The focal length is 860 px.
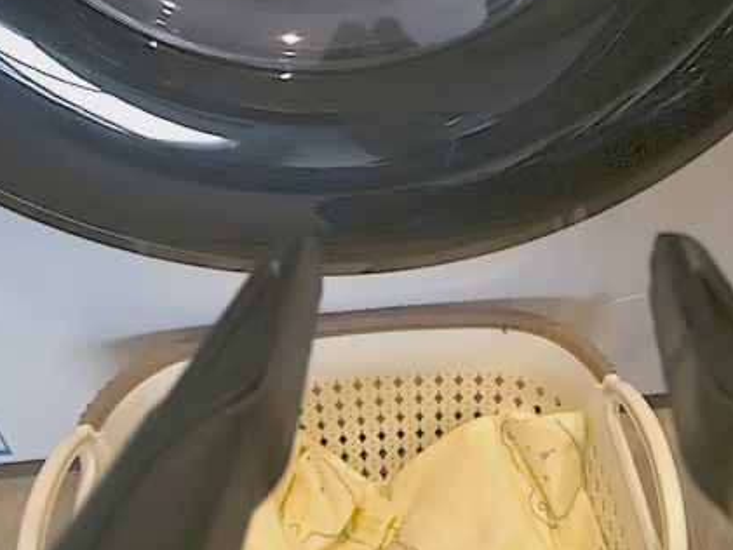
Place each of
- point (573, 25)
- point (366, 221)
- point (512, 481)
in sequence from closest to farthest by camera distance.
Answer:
1. point (573, 25)
2. point (366, 221)
3. point (512, 481)

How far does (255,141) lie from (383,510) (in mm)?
274

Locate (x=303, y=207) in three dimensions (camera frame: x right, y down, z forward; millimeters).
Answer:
(-29, -31, 402)

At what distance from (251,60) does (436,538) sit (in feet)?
0.95

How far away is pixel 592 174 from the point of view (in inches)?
14.98

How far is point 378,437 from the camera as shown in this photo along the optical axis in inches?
23.27

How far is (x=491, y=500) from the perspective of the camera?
513 millimetres

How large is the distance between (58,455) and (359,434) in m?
0.19

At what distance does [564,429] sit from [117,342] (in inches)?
10.52

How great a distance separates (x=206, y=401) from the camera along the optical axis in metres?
0.09

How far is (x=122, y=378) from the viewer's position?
20.27 inches

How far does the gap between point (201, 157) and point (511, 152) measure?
0.451 feet

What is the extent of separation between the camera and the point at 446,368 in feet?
1.79

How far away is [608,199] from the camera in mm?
387

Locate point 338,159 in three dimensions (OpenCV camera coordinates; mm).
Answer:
(-13, -52, 389)

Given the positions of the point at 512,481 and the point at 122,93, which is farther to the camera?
the point at 512,481

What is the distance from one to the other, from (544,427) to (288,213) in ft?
0.70

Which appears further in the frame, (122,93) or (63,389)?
(63,389)

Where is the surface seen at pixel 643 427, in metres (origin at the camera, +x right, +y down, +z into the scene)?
(0.140, 0.078, 0.438)

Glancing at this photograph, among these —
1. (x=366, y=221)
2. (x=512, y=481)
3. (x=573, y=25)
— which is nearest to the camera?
(x=573, y=25)

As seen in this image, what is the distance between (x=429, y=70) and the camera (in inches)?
14.55

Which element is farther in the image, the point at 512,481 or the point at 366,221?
the point at 512,481

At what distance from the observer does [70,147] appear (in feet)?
1.25
